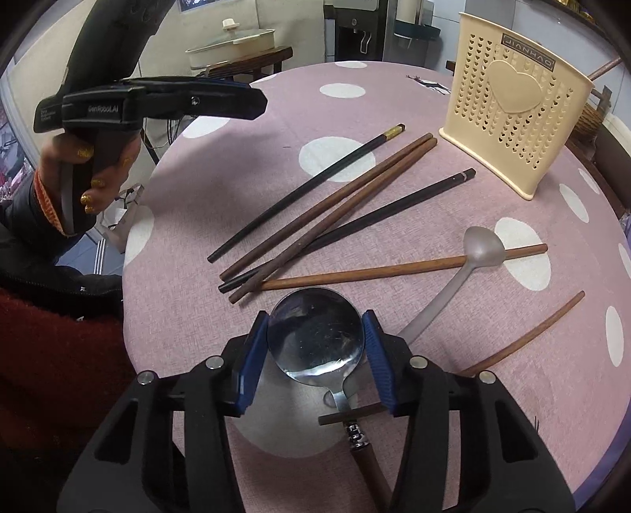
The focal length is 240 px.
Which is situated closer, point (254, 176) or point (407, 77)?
point (254, 176)

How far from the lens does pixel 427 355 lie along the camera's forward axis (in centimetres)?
11.4

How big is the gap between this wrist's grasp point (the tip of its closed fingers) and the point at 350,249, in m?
0.05

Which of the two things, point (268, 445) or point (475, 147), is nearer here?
point (268, 445)

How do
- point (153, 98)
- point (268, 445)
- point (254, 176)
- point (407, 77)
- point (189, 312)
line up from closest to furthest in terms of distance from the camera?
1. point (153, 98)
2. point (268, 445)
3. point (189, 312)
4. point (254, 176)
5. point (407, 77)

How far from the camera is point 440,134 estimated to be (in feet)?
0.75

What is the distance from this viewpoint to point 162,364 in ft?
0.37

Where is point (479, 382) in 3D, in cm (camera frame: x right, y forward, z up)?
(5.6, 6.1, -4.4)

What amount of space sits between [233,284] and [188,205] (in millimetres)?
92

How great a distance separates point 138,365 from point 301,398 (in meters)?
0.11

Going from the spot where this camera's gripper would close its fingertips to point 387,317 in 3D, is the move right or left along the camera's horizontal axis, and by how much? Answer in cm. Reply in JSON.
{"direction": "right", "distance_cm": 3.8}

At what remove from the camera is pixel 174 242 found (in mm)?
161

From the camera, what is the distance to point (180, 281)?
144 mm

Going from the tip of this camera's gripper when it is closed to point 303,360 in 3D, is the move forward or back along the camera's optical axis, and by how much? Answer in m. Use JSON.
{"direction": "back", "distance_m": 0.022}

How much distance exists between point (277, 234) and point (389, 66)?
51.2 centimetres

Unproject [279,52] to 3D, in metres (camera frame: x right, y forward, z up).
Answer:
(-0.097, 0.471, 0.536)

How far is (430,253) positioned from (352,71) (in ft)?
1.37

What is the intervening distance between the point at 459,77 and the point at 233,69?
20.24 inches

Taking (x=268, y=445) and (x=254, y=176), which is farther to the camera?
(x=254, y=176)

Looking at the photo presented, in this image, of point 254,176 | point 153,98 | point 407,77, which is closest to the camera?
point 153,98

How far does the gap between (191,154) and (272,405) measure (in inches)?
9.79

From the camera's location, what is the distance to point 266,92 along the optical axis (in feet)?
1.02

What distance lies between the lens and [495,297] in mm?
128

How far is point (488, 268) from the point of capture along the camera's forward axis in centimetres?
14.0

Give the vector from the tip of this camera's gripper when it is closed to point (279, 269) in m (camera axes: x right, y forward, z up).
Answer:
(-0.023, 0.016, 0.027)

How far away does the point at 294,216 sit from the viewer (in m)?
0.17

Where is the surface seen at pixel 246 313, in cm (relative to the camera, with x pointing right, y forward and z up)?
(-4.0, 13.2, -3.3)
